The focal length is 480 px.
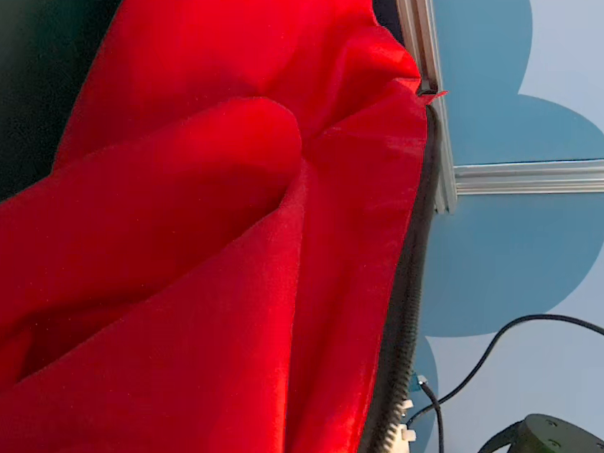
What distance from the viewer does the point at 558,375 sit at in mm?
708

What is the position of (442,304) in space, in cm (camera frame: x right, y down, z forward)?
(22.4, 12.5, 79.8)

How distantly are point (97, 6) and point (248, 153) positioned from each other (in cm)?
10.7

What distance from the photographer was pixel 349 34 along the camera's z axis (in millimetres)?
344

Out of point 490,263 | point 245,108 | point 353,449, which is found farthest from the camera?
point 490,263

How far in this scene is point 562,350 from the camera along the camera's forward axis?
71.9 cm

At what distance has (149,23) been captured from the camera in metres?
0.219

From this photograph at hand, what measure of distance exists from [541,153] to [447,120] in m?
0.159

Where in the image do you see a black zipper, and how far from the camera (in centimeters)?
(394,369), 14.2 centimeters

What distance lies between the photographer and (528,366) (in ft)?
2.372

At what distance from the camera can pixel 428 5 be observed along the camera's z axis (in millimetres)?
539

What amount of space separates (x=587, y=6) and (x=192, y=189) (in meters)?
0.559

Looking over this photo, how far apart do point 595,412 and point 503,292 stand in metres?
0.194

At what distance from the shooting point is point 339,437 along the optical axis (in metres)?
0.129

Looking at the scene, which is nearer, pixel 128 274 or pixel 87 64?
pixel 128 274

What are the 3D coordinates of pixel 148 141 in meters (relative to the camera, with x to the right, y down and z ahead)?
(-0.057, -0.028, 0.178)

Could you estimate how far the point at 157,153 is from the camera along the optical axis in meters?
0.177
